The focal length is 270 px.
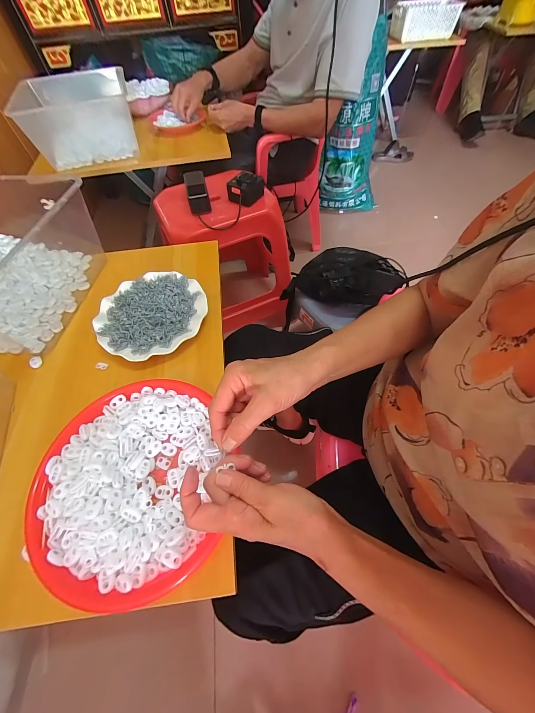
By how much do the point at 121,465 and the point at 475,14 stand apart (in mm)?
2550

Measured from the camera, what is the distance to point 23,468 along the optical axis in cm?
38.5

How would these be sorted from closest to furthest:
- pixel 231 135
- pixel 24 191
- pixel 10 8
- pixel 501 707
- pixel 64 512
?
pixel 501 707 < pixel 64 512 < pixel 24 191 < pixel 231 135 < pixel 10 8

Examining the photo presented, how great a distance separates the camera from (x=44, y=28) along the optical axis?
1.07 meters

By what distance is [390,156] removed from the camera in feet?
5.31

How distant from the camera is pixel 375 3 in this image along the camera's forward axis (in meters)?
0.70

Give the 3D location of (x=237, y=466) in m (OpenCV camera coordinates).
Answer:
(-0.029, 0.106, 0.260)

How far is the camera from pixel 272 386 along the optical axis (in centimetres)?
25.5

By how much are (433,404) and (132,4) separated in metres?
1.75

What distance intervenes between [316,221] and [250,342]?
917 millimetres

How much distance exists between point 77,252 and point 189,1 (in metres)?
1.33

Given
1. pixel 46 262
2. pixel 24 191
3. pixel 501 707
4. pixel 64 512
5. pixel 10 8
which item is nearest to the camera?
pixel 501 707

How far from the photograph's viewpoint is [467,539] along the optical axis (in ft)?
0.86

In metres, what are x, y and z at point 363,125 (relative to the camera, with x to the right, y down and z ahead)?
(0.382, -0.922, 1.081)

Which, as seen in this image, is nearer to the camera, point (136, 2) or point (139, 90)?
point (139, 90)

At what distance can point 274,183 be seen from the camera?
1.06 metres

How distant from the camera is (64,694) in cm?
63.9

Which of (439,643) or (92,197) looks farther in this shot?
(92,197)

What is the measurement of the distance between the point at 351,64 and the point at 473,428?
0.96 m

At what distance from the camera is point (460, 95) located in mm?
1799

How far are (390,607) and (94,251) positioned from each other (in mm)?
725

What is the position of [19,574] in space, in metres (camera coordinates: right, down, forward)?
(-0.283, 0.249, 0.309)
